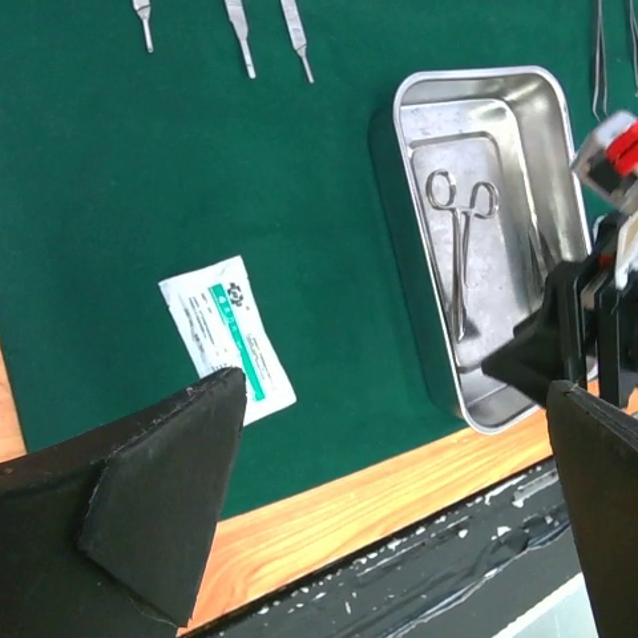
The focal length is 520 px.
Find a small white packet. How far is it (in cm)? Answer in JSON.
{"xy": [209, 299], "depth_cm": 28.8}
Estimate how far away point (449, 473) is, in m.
0.393
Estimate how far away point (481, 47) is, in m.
0.397
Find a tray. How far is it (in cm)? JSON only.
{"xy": [487, 125], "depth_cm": 40.3}
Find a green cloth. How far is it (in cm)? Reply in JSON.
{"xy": [126, 169], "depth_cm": 26.6}
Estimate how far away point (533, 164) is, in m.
0.422
